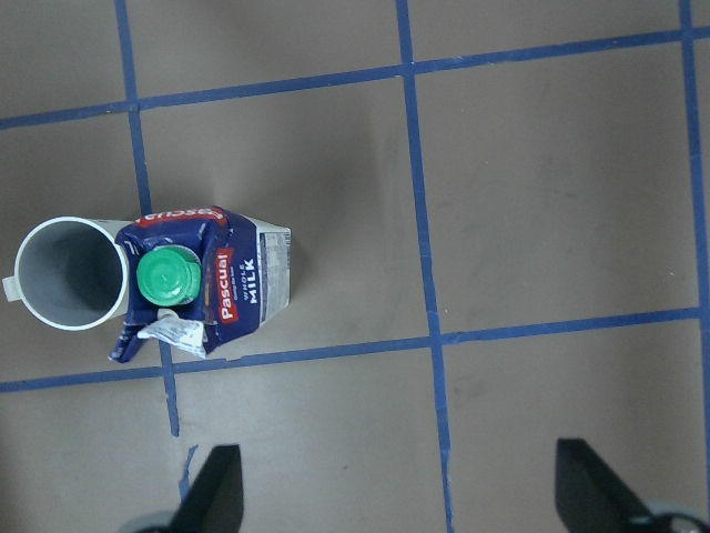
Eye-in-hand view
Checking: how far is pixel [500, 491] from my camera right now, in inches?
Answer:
It's 18.6 inches away.
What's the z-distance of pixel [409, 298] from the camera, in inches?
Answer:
Its depth is about 18.1 inches.
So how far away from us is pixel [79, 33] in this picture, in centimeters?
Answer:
44.8 centimeters from the camera.
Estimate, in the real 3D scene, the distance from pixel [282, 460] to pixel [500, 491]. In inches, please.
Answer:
Best guess: 8.0 inches.
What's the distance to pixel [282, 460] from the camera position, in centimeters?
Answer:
The camera is 47.6 centimeters from pixel [282, 460].
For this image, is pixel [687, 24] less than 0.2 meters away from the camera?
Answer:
Nope
